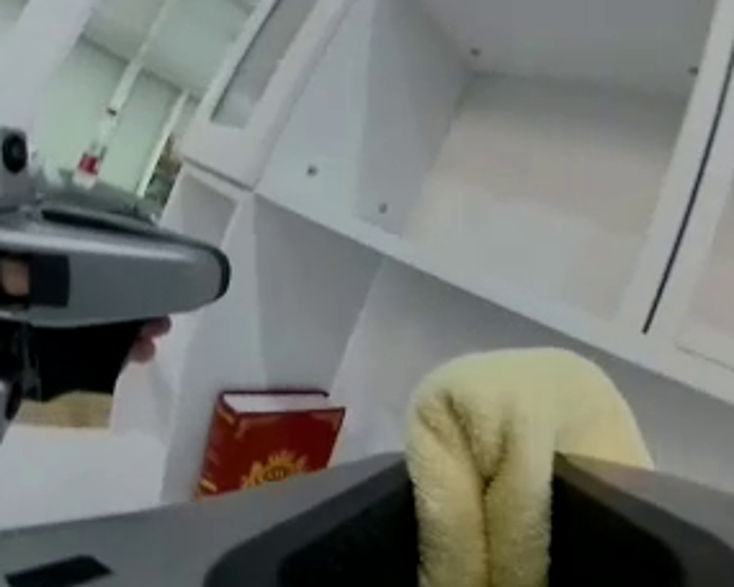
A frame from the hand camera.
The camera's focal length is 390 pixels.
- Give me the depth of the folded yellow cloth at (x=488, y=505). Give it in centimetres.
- Around 7.9 centimetres
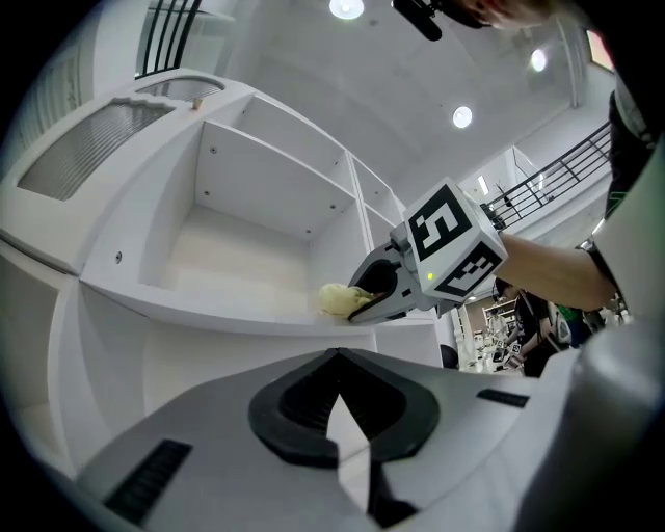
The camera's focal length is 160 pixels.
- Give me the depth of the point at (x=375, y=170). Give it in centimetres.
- Around 332.6 centimetres
